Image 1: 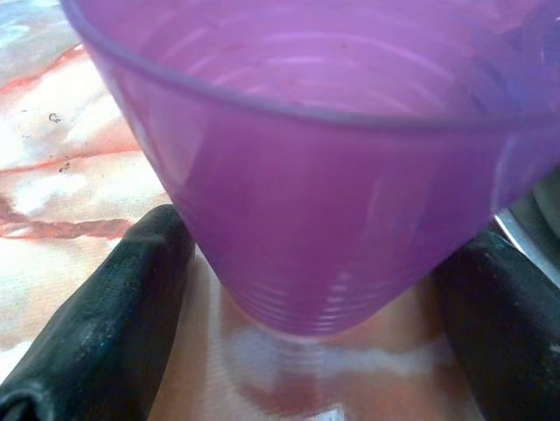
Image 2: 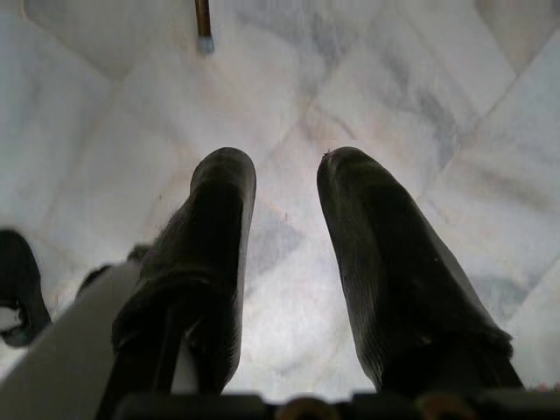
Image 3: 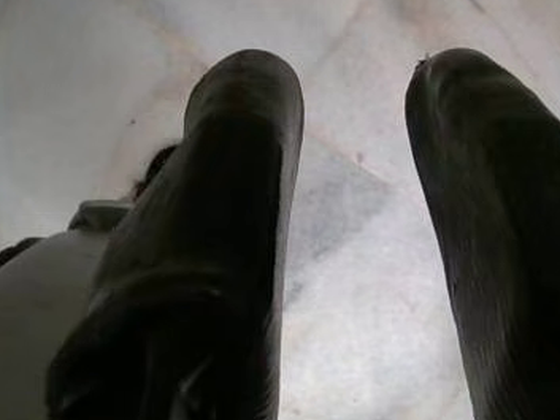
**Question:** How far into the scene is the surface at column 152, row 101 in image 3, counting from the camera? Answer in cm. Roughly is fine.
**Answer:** Around 64cm.

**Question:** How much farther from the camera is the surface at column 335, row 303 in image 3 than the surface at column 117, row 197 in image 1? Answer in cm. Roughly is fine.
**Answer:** 57cm.

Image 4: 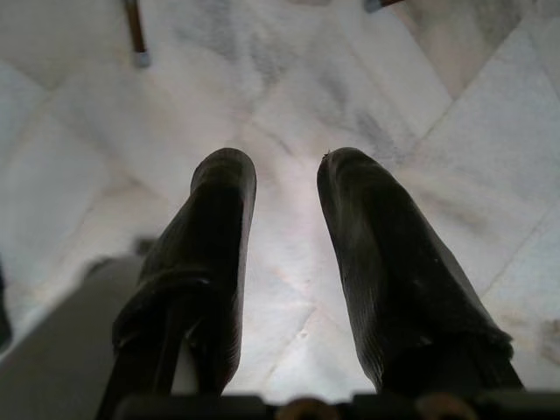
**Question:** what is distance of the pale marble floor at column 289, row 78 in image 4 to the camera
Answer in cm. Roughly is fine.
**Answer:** Around 67cm.

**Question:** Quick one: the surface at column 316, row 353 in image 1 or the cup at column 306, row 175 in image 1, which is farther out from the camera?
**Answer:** The surface at column 316, row 353 in image 1.

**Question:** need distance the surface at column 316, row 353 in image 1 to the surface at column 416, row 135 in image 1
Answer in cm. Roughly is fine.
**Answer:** Around 6cm.

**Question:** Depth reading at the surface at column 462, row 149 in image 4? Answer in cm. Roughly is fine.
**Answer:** Around 74cm.

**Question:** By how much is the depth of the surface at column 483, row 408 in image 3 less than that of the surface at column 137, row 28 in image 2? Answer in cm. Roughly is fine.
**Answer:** 50cm.

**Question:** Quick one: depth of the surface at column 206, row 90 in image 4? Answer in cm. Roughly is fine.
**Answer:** Around 65cm.

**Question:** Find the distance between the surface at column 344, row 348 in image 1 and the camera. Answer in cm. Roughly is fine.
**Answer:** Around 9cm.

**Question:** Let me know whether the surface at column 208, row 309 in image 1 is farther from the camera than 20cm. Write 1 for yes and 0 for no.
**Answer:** 0

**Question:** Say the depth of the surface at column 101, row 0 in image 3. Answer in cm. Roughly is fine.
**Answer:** Around 62cm.

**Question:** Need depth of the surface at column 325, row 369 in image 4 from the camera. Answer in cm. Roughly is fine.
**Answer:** Around 68cm.

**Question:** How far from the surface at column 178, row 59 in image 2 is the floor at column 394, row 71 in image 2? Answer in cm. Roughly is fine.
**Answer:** Around 40cm.

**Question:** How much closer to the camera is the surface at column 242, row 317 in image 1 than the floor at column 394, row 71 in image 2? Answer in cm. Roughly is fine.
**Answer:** 58cm.

